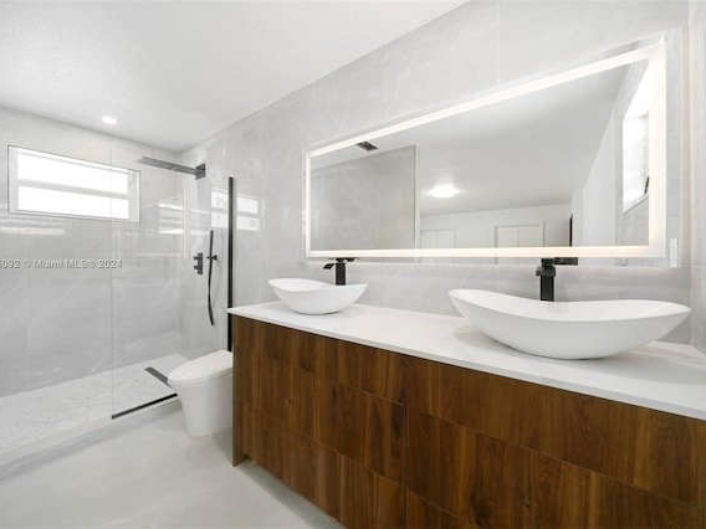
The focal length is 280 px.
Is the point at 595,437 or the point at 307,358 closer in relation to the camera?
the point at 595,437

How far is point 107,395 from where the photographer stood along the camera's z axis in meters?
2.22

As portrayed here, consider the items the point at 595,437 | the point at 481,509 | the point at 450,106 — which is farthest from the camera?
the point at 450,106

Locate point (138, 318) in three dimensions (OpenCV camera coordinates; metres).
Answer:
(-1.88, 0.48, 2.52)

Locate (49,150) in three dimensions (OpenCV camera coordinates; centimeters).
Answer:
(-267, -100, 254)

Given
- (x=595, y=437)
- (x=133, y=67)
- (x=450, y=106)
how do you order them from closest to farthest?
(x=595, y=437) → (x=450, y=106) → (x=133, y=67)

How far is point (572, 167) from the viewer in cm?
112

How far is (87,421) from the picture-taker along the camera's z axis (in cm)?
196

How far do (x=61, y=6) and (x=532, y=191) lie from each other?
7.96ft

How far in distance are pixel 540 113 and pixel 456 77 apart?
444mm

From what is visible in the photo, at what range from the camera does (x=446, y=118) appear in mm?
1363

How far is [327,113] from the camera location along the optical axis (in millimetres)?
1879

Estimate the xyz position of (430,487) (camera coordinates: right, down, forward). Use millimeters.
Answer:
(249, 705, 873)

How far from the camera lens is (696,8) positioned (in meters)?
0.85

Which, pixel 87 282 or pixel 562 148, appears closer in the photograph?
pixel 562 148

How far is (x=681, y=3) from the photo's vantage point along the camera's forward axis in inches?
35.1

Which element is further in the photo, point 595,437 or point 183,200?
point 183,200

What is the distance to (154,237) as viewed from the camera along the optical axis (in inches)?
93.3

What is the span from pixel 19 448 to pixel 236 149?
96.9 inches

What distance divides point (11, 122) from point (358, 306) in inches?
128

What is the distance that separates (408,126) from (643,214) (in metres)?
1.07

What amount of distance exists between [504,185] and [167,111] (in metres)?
2.71

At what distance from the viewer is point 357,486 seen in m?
1.06
